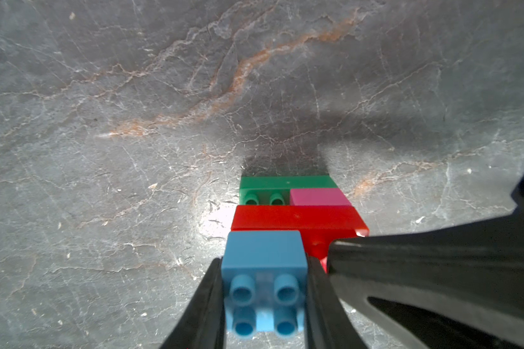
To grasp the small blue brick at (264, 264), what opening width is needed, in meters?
About 0.031 m.
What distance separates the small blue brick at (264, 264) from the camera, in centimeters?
The depth is 7.8 cm.
